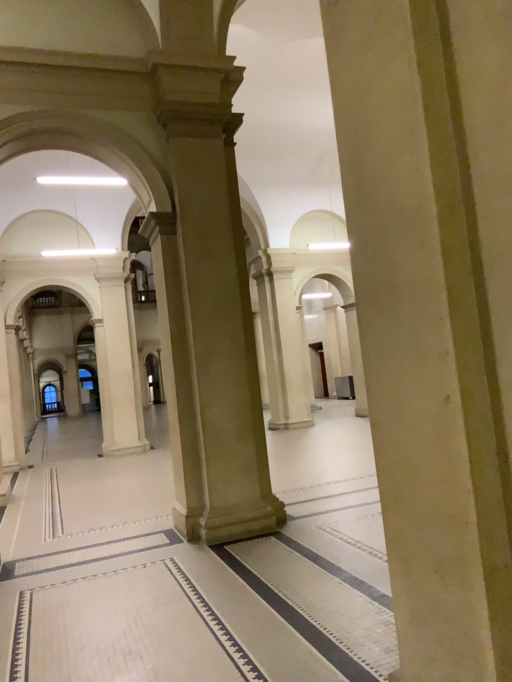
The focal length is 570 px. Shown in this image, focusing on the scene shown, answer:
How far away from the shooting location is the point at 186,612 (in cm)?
369

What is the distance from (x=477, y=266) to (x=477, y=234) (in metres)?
0.10

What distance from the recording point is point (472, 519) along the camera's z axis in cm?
169

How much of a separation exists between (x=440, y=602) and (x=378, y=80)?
177 cm

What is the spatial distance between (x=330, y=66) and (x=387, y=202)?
25.7 inches

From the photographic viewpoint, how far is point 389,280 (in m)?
1.99

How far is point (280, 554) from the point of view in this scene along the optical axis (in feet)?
15.1

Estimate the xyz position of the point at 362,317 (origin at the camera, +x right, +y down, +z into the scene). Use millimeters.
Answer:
(406, -62, 2133)

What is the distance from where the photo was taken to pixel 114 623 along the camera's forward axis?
3648 mm

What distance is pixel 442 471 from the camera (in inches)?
70.8

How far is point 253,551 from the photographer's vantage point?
15.6 feet

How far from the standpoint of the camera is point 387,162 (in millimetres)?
1952

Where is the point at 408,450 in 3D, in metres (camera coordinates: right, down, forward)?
(0.53, 0.40, 1.96)

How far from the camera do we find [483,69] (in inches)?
64.3

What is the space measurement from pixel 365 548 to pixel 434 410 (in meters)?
3.10

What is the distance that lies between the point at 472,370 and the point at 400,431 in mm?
385

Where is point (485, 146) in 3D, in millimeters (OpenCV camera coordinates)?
(670, -544, 1646)

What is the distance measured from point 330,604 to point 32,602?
224 cm
